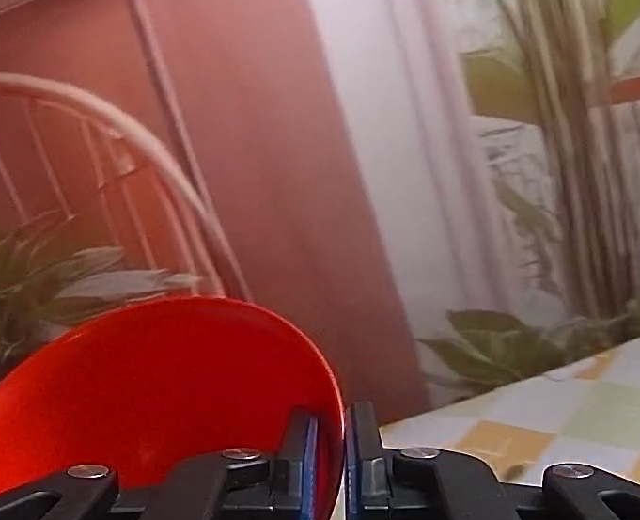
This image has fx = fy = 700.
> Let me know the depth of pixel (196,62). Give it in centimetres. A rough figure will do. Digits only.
46
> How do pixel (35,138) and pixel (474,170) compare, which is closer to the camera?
pixel (35,138)
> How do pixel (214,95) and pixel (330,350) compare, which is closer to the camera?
pixel (214,95)
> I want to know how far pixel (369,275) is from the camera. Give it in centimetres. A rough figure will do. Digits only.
56
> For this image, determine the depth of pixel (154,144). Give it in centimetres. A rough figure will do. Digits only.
48
